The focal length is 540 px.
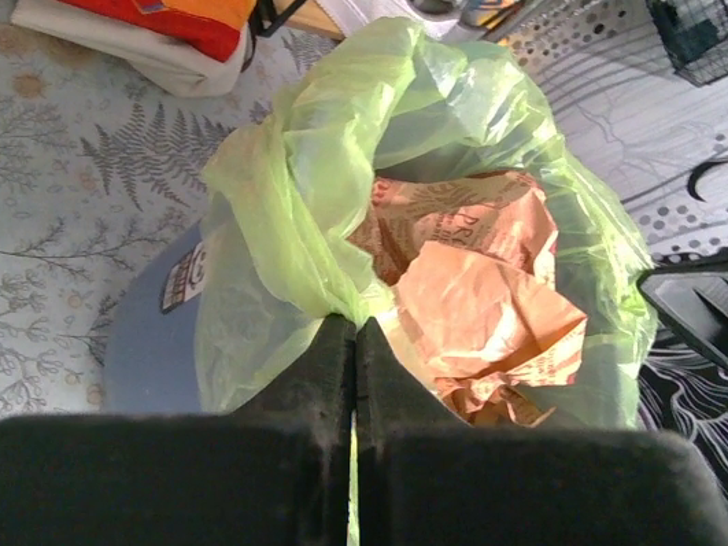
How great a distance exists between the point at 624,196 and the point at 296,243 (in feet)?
2.641

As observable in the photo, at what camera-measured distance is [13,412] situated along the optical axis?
33.8 centimetres

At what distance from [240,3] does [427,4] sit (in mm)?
209

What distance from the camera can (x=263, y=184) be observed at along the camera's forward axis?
142 mm

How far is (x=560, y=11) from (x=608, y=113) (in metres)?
0.188

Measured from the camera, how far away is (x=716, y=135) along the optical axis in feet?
2.363

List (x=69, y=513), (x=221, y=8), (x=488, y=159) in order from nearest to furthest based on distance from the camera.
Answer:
(x=69, y=513)
(x=488, y=159)
(x=221, y=8)

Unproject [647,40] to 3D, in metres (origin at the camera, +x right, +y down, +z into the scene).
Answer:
(0.415, -0.340, 0.766)

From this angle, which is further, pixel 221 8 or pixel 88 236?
pixel 221 8

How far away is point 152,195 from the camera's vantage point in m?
0.446

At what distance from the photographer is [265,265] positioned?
0.141 metres

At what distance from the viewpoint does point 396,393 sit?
90 millimetres

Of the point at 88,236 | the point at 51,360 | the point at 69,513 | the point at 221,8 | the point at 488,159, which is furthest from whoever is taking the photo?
the point at 221,8

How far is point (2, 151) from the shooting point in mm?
372

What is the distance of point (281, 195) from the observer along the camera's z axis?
0.137m

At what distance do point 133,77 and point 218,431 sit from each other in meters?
0.502

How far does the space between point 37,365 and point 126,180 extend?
0.161m

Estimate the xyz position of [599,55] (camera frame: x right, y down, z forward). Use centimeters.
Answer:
(36.6, -33.7, 81.5)

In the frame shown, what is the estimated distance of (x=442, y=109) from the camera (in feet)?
0.685

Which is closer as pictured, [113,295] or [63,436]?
[63,436]

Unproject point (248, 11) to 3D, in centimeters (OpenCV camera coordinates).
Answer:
(-11.3, -25.6, 51.3)

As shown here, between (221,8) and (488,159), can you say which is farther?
(221,8)

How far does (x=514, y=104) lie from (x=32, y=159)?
1.148 feet
